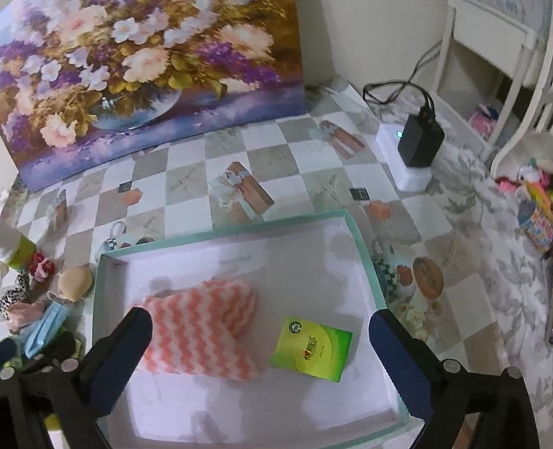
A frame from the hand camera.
Is point (x=460, y=374) nearer to the point the photo was taken from than point (x=357, y=223)? Yes or no?
yes
Depth reading at point (x=313, y=126) (cm)? Just the number.
40.1
Is point (x=135, y=279) further back in the scene than point (x=316, y=13)? Yes or no?
no
What is the true 3D distance from point (x=313, y=126) to point (x=95, y=50) (cm)? Just the number.
37.5
What's the z-distance of point (x=95, y=50) from the camera (cm)? Just the number.
25.9
Is the separation between point (x=84, y=332) and the camera under 53cm? Yes or no?
yes
